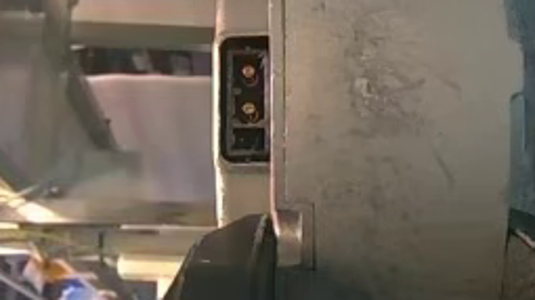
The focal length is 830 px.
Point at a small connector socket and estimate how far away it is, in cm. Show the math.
Pixel: (246, 91)
Edges: (244, 36), (244, 164)
Size in pixels = 164 - 36 = 128 px
Real size ≈ 1.7 cm
Distance from the camera = focal length · real size / size in pixels = 830 · 1.7 / 128 = 11.0 cm
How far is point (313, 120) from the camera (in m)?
0.091
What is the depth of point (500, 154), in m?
0.090
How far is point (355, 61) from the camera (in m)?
0.092
